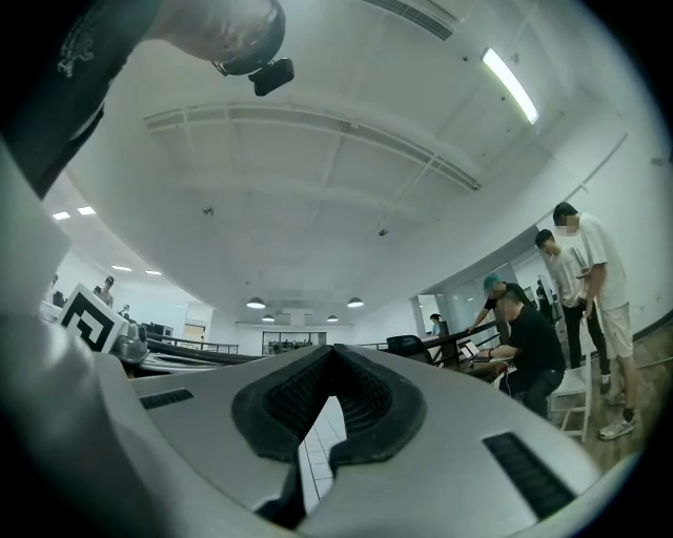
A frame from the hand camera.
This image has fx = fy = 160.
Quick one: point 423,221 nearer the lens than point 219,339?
yep
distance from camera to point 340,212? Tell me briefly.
10.4 feet, roughly.
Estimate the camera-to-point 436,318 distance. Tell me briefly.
I'd estimate 10.6 feet.
